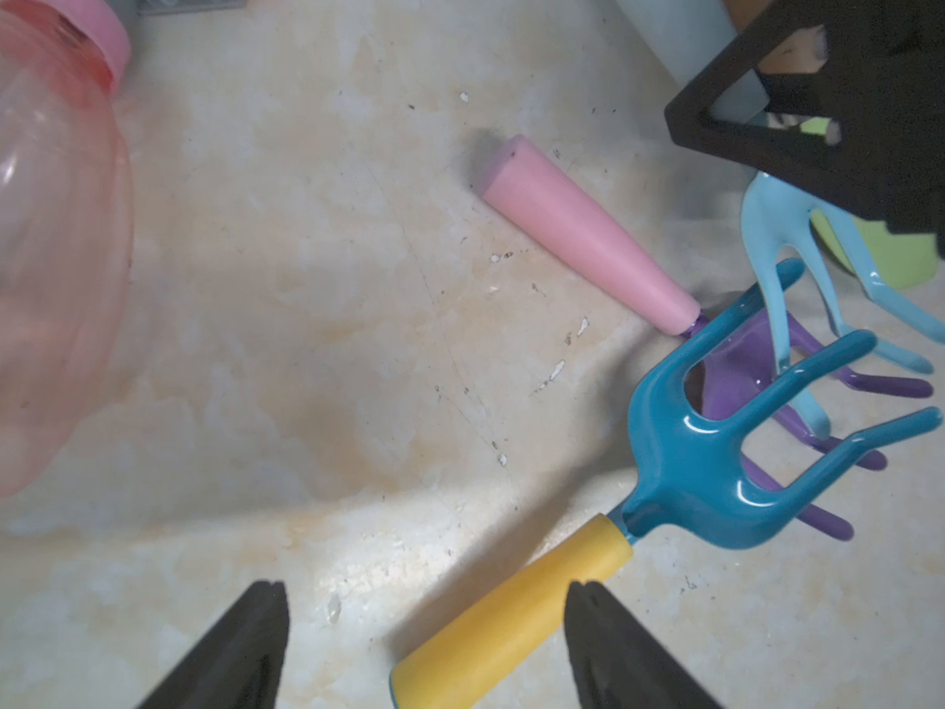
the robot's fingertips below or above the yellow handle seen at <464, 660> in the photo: Above
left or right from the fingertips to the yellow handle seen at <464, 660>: Right
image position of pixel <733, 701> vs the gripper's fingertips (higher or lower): Lower
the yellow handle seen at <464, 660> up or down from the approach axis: Down
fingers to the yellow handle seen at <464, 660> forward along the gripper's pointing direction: 25 millimetres
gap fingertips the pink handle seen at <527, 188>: 134 millimetres
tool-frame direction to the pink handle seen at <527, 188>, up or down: Up
